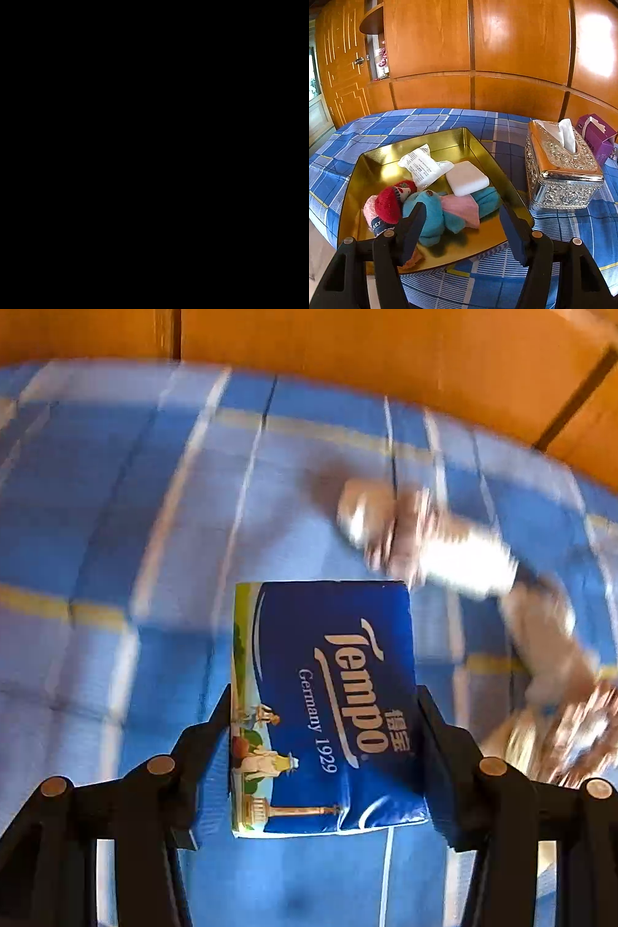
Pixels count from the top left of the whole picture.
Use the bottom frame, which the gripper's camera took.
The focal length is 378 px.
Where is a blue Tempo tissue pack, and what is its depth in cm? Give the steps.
Location: (328, 704)
Endpoints: (234, 711), (416, 704)
Size in the image = √((416 - 234)² + (711 - 704)²) = 182 px
True size ≈ 4.9 cm
Distance = focal length · true size / size in the image = 378 · 4.9 / 182 = 10.2 cm
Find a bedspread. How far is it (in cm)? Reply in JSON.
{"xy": [89, 532], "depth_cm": 18.3}
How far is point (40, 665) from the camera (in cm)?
14.8
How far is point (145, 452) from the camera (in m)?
0.21
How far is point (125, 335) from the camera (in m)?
0.25
